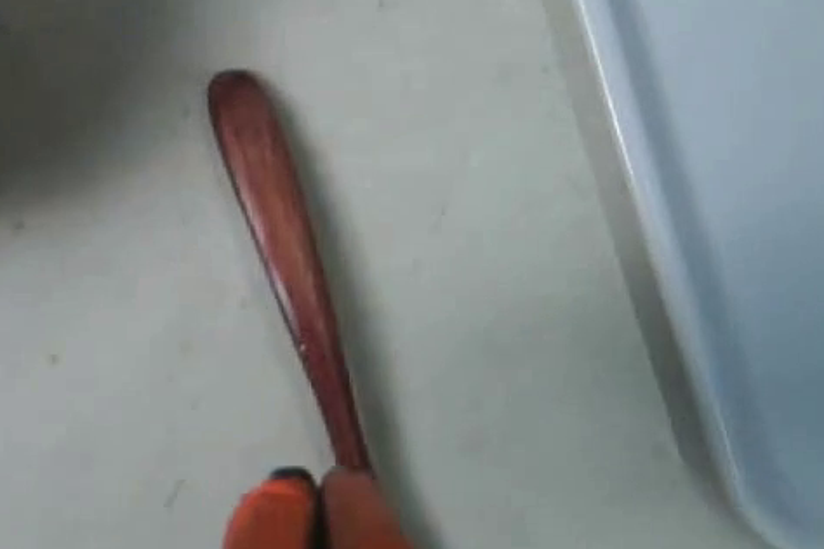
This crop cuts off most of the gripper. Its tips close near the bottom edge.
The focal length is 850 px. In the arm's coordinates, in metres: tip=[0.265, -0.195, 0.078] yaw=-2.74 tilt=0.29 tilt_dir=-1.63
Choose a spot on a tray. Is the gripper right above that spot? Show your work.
Tray: at (730, 32)
Going straight down, the gripper lands at: (274, 405)
Offset right in the picture ≈ 0.105 m
Offset up in the picture ≈ 0.087 m
Picture right, in the arm's axes = (cos(yaw), sin(yaw)) = (cos(-2.74), sin(-2.74)) = (-0.920, -0.391)
Picture up, in the arm's axes = (-sin(yaw), cos(yaw)) = (0.391, -0.920)
Move = offset right · picture right + offset up · picture up = 0.105 · (-0.920, -0.391) + 0.087 · (0.391, -0.920) = (-0.063, -0.121) m
Goal = tip + move = (0.265, -0.195) + (-0.063, -0.121) = (0.202, -0.316) m
Length of the move = √((-0.063)² + (-0.121)²) = 0.136 m
Lined up (within 0.02 m)? 0.136 ≥ 0.02, so no
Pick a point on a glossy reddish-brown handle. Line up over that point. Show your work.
Glossy reddish-brown handle: at (249, 131)
Going straight down, the gripper lands at: (274, 405)
Offset right in the picture ≈ -0.006 m
Offset up in the picture ≈ 0.062 m
Picture right, in the arm's axes = (cos(yaw), sin(yaw)) = (cos(-2.74), sin(-2.74)) = (-0.920, -0.391)
Picture up, in the arm's axes = (-sin(yaw), cos(yaw)) = (0.391, -0.920)
Move = offset right · picture right + offset up · picture up = -0.006 · (-0.920, -0.391) + 0.062 · (0.391, -0.920) = (0.030, -0.055) m
Goal = tip + move = (0.265, -0.195) + (0.030, -0.055) = (0.295, -0.250) m
Length of the move = √(0.030² + (-0.055)²) = 0.063 m
Lined up to begin with (within 0.02 m)? 0.063 ≥ 0.02, so no
